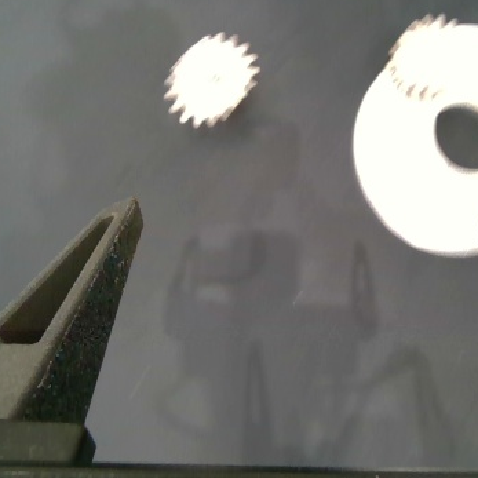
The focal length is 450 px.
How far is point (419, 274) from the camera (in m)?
0.286
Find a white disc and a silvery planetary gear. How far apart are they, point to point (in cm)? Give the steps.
White disc: pixel (431, 196), depth: about 28.1 cm
Silvery planetary gear: pixel (211, 83), depth: about 25.6 cm
Gap across the image: about 14.9 cm
Depth gap = 28.1 - 25.6 = 2.5 cm
Distance = sqrt(gap across the image^2 + depth gap^2) = sqrt(14.9^2 + 2.5^2) = 15.1 cm
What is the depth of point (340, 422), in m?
0.284
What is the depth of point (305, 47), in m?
0.281
